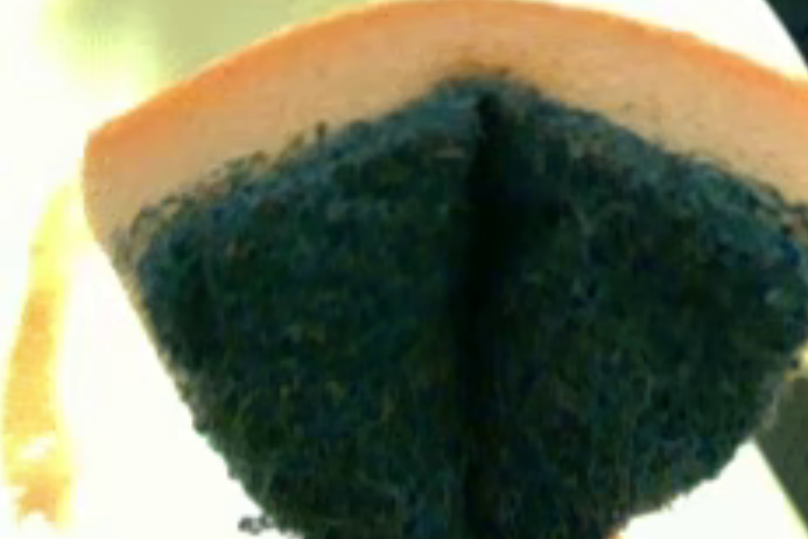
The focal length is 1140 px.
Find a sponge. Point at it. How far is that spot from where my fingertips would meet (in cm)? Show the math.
Where the fingertips would meet: at (446, 519), depth ~ 9.5 cm
Sponge: at (484, 222), depth ~ 6.7 cm
Ahead = object depth - fingertip depth = 6.7 - 9.5 = -2.8 cm
Right of the fingertips ~ 0.3 cm
Down from the fingertips ~ -2.7 cm
Total distance = sqrt(ahead**2 + right**2 + down**2) = sqrt((-2.8)**2 + 0.3**2 + (-2.7)**2) = 3.9 cm
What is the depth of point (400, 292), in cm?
6.5
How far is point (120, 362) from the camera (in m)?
0.168
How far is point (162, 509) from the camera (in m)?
0.170
